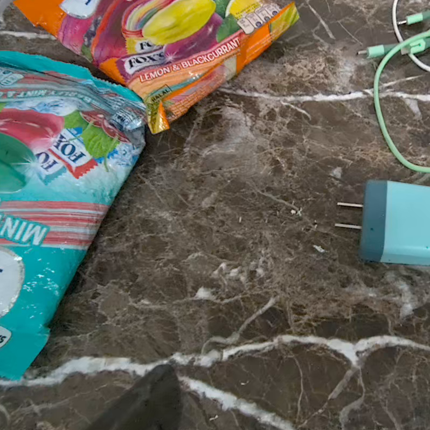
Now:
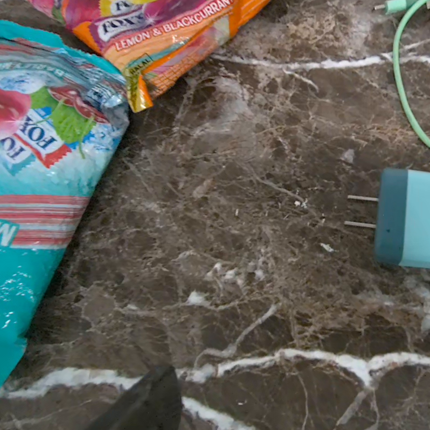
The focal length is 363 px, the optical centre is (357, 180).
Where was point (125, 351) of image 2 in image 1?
[138, 340]
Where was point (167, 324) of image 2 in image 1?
[177, 316]
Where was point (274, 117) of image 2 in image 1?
[272, 140]
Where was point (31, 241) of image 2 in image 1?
[59, 241]
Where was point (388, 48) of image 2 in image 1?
[370, 85]
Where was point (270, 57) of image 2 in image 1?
[270, 91]
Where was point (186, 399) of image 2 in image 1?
[194, 382]
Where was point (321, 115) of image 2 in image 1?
[313, 138]
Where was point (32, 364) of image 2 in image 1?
[50, 354]
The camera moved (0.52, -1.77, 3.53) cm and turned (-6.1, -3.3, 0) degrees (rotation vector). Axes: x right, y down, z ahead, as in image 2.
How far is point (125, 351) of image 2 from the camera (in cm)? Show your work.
Match in image 1: (138, 340)
Lens distortion: small, but non-square pixels can throw off triangulation
Depth by eye ≈ 17.6 cm
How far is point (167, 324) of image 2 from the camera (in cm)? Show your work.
Match in image 1: (177, 316)
Lens distortion: small, but non-square pixels can throw off triangulation
Depth by eye ≈ 17.9 cm
